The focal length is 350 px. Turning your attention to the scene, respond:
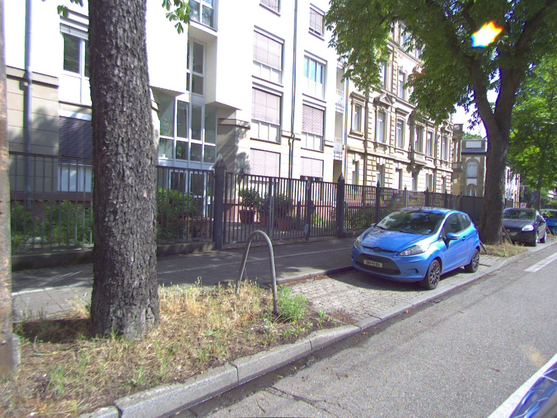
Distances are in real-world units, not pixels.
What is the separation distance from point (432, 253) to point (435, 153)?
29.8 m

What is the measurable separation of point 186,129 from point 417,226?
10.8m

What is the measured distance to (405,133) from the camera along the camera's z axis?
93.6ft

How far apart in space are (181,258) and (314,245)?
14.2ft

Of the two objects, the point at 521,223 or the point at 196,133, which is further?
the point at 196,133

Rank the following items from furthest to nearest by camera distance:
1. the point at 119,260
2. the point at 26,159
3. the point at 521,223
1. the point at 521,223
2. the point at 119,260
3. the point at 26,159

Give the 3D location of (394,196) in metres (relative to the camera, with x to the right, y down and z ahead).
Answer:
(5.22, -0.53, 15.60)

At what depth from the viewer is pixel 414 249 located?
21.1ft

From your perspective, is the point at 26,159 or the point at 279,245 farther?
the point at 279,245

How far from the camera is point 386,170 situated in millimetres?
26225

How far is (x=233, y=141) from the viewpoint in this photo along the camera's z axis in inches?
647

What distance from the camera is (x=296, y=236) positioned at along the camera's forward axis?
1108cm

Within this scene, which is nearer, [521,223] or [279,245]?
[279,245]

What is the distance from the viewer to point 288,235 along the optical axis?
1088 cm

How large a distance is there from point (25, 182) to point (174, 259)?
118 inches

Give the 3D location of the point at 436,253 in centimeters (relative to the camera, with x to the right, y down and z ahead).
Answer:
(292, 79, 645)

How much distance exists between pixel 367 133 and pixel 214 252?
61.6 feet

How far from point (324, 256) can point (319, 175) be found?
12986 mm

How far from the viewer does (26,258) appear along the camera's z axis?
601 centimetres

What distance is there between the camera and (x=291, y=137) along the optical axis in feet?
62.8

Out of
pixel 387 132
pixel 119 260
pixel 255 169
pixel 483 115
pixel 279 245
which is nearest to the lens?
pixel 119 260

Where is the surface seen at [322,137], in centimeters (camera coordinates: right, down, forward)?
(268, -424, 2124)

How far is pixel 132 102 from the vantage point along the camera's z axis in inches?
125
